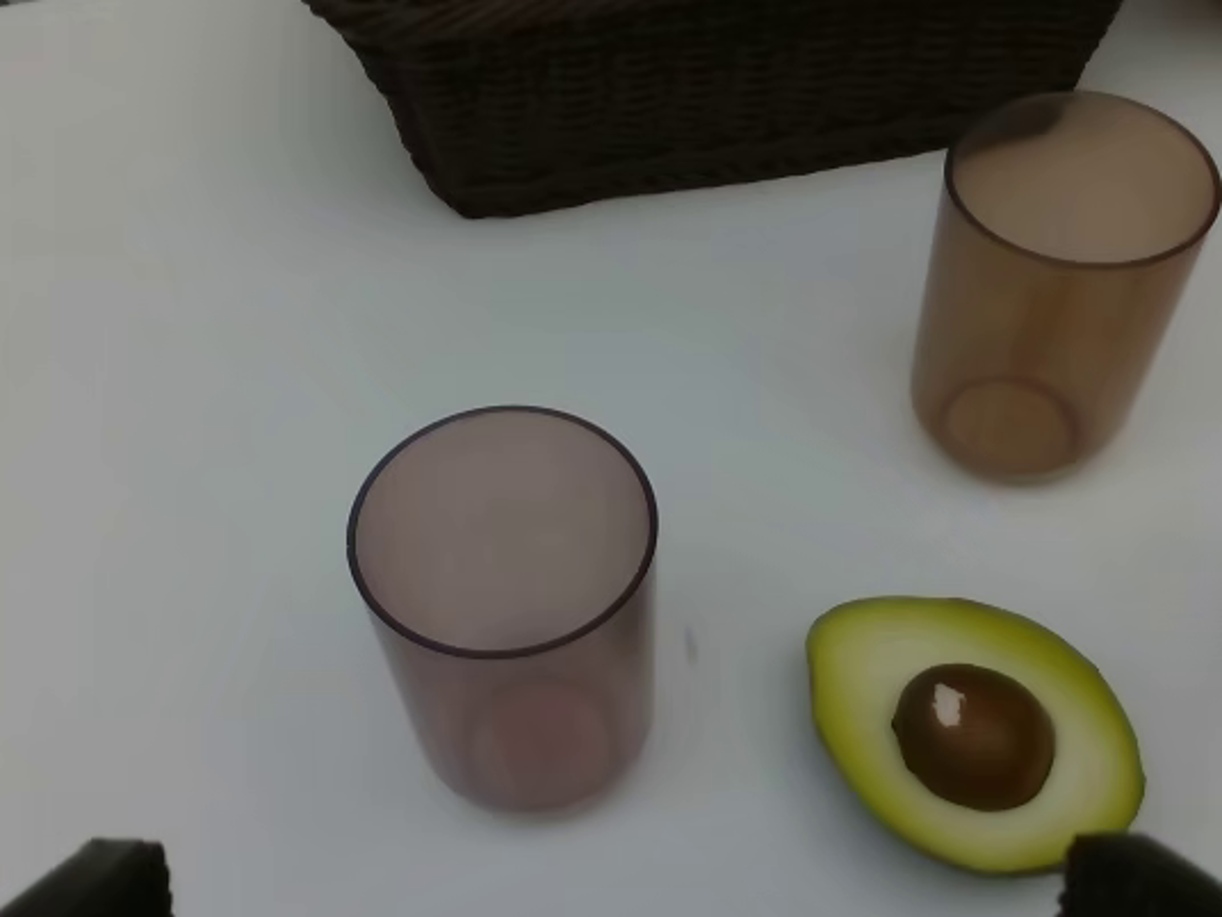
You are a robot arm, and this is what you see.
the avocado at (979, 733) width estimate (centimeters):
7.6
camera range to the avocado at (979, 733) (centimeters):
34.0
